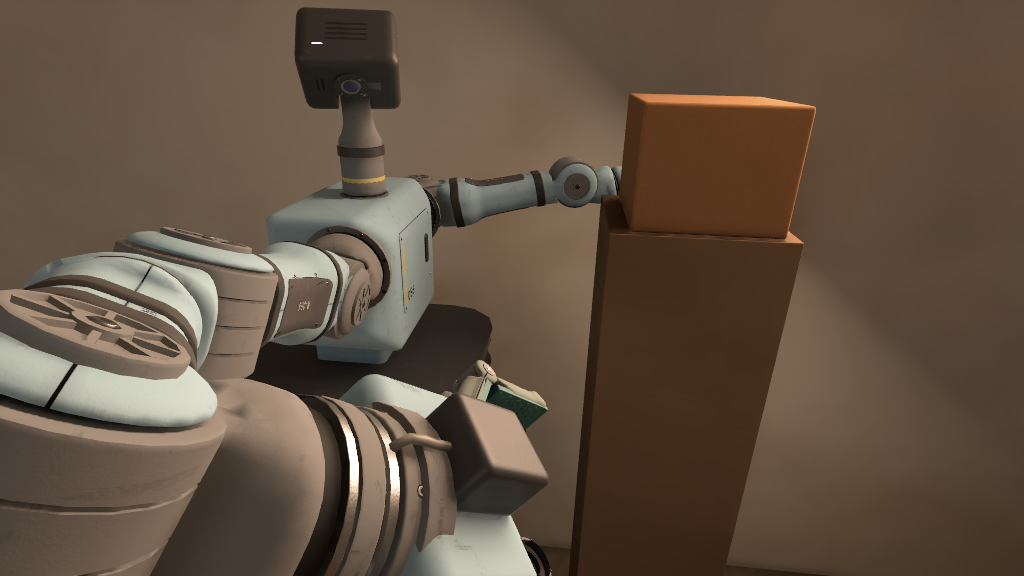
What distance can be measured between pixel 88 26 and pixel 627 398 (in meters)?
1.555

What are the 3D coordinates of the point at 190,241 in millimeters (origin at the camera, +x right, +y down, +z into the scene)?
(-181, -26, 301)

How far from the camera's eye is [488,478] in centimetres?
15.9

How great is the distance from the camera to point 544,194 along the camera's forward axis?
98.6 centimetres

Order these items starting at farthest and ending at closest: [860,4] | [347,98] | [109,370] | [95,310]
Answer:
[860,4] > [347,98] > [95,310] > [109,370]

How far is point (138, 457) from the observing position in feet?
0.305

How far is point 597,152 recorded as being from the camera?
1.312m

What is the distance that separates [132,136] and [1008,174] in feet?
7.100

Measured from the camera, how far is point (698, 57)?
1208 millimetres

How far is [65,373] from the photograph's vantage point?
0.299 ft

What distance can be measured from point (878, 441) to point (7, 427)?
1889 millimetres

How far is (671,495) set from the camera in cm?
94.1

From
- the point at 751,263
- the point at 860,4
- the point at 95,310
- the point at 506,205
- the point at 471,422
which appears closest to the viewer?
the point at 95,310

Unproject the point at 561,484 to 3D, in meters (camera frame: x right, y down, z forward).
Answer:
(0.159, 0.631, 1.722)

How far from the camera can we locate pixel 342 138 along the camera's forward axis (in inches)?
28.92

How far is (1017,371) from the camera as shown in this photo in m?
1.412

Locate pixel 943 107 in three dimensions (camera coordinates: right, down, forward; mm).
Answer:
(962, -402, 1195)

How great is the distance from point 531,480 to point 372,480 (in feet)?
0.182

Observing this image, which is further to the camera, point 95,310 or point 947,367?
point 947,367

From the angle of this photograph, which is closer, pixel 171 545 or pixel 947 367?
pixel 171 545

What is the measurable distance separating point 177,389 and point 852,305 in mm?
1598

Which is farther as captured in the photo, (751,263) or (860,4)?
(860,4)

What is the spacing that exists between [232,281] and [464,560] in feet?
0.720
